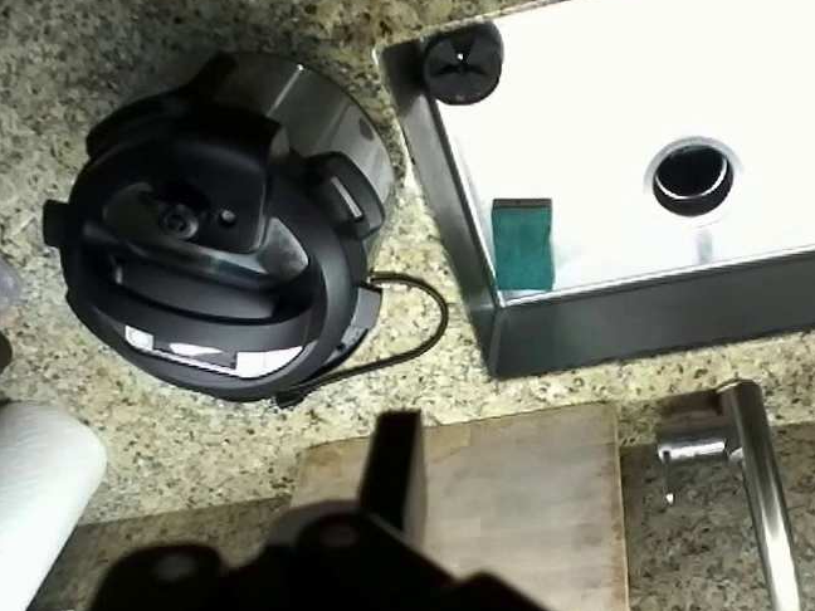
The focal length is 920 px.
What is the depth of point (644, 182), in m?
1.04
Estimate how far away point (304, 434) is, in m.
1.12
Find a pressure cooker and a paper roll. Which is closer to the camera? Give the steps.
Pressure cooker: pixel (199, 255), depth ~ 68.7 cm
Paper roll: pixel (5, 521), depth ~ 96.1 cm
Depths: 68.7 < 96.1
Answer: pressure cooker
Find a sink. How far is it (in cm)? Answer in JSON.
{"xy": [728, 294], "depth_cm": 106.4}
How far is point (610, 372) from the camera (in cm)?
103.7
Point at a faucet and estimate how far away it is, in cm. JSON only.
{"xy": [764, 507], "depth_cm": 70.1}
